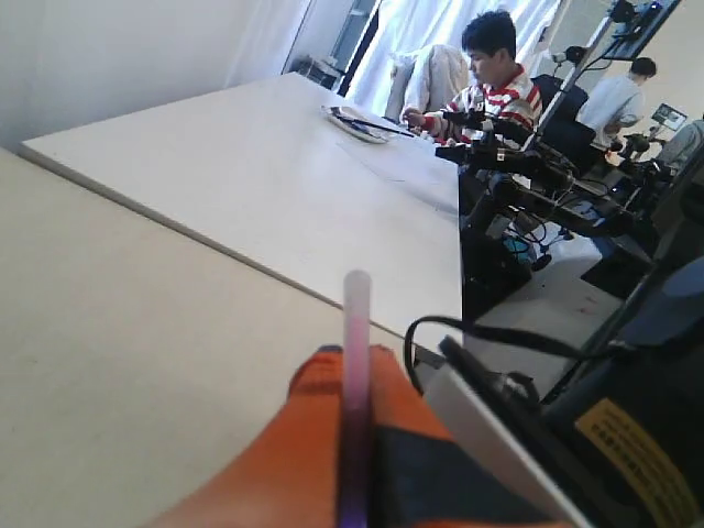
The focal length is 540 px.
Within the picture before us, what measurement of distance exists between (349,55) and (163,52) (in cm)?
242.9

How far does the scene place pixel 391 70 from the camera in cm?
278.5

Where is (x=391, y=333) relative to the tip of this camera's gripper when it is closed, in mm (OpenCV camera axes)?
(60, 113, 705)

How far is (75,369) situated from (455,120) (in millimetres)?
1554

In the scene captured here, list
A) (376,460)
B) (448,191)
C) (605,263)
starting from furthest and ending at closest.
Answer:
1. (448,191)
2. (605,263)
3. (376,460)

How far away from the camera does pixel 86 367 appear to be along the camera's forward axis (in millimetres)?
537

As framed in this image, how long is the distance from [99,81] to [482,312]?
3.824 feet

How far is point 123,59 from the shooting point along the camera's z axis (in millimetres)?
1079

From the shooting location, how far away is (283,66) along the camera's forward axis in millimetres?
1979

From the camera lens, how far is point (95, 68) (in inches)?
39.88

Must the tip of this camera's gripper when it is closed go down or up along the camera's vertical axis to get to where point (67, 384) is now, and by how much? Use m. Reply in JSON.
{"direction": "down", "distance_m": 0.104}

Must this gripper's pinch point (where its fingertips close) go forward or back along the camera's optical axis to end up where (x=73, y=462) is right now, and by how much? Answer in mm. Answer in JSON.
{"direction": "forward", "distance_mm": 332}

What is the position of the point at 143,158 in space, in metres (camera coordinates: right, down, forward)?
(-0.357, -0.138, 0.937)

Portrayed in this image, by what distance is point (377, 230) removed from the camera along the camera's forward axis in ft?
3.761

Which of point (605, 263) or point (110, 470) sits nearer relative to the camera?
point (110, 470)

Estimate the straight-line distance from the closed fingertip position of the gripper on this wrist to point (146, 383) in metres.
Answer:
0.493

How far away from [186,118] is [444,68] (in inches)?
65.70

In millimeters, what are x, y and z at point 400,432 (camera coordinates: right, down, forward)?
(7, 29, 81)

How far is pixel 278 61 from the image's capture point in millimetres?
1913

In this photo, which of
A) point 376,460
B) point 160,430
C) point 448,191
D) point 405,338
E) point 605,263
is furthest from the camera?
point 448,191

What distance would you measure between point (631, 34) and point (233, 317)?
1.221 metres

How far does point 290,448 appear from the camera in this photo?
0.077 metres

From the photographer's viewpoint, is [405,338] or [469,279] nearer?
[405,338]

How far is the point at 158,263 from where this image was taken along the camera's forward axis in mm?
728

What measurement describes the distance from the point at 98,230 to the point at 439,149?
90.6cm

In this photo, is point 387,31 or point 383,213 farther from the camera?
point 387,31

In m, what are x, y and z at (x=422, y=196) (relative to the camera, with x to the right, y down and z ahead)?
(0.202, -0.119, 1.516)
